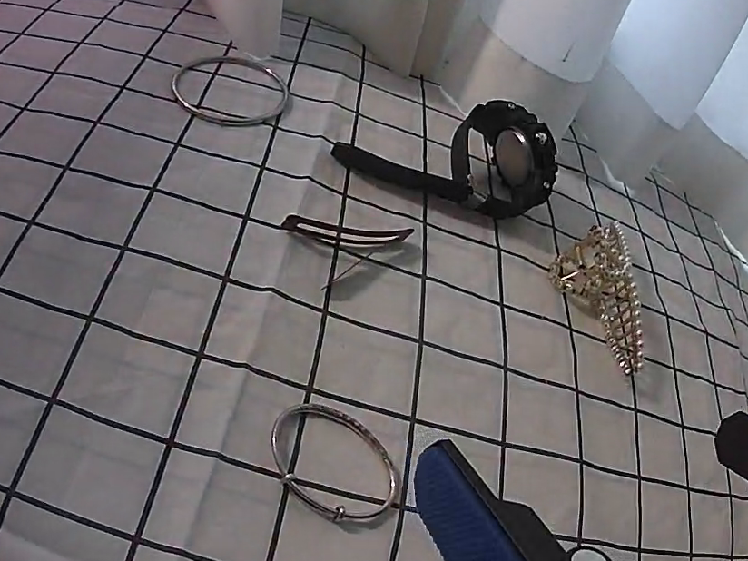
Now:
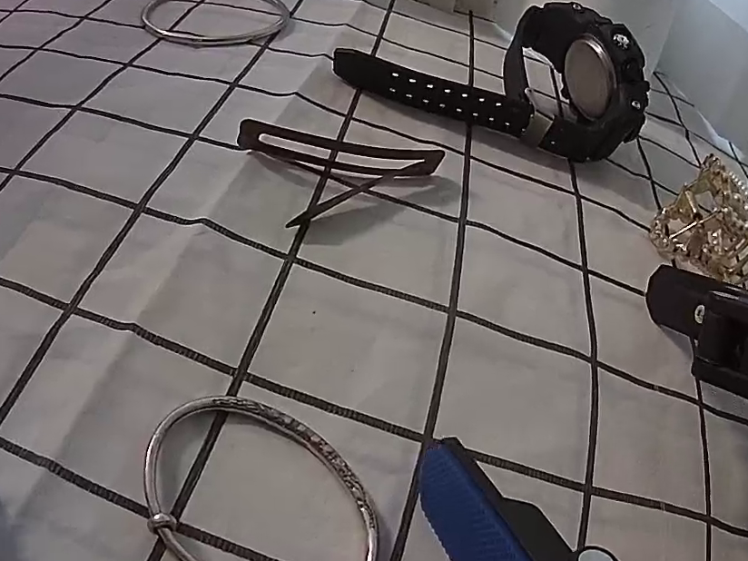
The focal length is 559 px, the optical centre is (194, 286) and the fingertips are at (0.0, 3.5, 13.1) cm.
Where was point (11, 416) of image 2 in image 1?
[181, 428]
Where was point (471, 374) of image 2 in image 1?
[434, 380]
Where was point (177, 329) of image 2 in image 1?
[270, 364]
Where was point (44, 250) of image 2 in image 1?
[169, 313]
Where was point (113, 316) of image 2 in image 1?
[230, 358]
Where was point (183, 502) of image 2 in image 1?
[293, 467]
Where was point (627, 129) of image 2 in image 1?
[538, 200]
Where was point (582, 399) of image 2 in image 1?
[500, 392]
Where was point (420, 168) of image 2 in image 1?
[397, 240]
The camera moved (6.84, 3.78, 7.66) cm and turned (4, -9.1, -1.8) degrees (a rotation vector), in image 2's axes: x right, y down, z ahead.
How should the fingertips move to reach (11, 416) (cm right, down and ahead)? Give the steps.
Match in image 1: (181, 428)
Lens distortion: small
Corrected for the turn = (181, 428) rotated by (-4, 9.1, 1.8) degrees = (266, 473)
Shift in x = 266 - 11 = 255 px
Pixels from centre = 266 - 194 = 72 px
Depth = (focal length * move right - pixels from centre * move ahead) / shift = (559 * 6.84 - 72 * 7.66) / 255 = (3823.56 - 551.52) / 255 = 3272.04 / 255 = 12.8 cm
Right of the camera ~ -4.4 cm
Down from the camera ~ 3.1 cm
Offset = (right, down, depth) - fingertips = (-4.4, 3.1, 12.8) - (0.0, 3.5, 13.1) = (-4.4, -0.4, -0.3) cm
Between the fingers? maybe
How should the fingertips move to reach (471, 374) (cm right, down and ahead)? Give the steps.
Match in image 1: (434, 380)
Lens distortion: too large to triangulate
Depth ~ 12.9 cm
Right of the camera ~ 7.1 cm
Down from the camera ~ 2.2 cm
Offset = (right, down, depth) - fingertips = (7.1, 2.2, 12.9) - (0.0, 3.5, 13.1) = (7.1, -1.3, -0.2) cm
Between the fingers? no
